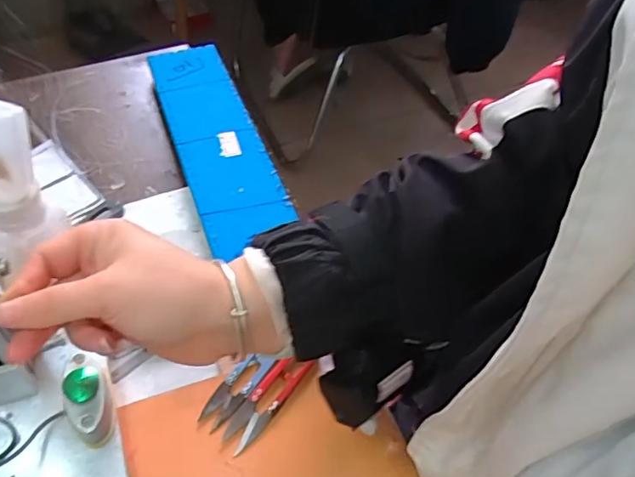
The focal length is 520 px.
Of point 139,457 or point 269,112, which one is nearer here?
point 139,457

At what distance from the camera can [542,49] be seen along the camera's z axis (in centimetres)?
181.1

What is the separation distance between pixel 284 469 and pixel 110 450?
0.378 ft

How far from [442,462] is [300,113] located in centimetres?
132.0

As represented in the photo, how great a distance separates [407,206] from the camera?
1.037 ft

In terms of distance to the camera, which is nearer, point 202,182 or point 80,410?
point 80,410

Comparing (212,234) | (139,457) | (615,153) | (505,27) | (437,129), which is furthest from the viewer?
(437,129)

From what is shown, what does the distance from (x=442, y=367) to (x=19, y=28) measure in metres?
1.722

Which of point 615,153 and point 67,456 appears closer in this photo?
point 615,153

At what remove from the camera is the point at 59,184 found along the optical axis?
47.5cm

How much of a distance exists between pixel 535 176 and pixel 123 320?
22.2 centimetres

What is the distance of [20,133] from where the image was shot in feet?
0.950

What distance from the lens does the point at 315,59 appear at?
4.821 ft

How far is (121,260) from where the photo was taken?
0.256 meters

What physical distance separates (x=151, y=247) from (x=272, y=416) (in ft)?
0.522

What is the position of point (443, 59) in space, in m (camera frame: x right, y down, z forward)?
(0.399, -0.602, 1.917)

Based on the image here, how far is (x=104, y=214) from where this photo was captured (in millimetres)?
457

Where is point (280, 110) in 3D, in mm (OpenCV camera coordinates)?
(-121, -369, 1542)

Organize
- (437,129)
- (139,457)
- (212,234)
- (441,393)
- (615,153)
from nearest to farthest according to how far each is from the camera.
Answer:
(615,153) → (441,393) → (139,457) → (212,234) → (437,129)

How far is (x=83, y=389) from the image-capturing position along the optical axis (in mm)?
301

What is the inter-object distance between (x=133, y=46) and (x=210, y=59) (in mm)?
1316

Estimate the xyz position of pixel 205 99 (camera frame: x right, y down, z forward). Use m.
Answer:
(-0.121, -0.146, 0.540)

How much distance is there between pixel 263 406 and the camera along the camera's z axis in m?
0.360
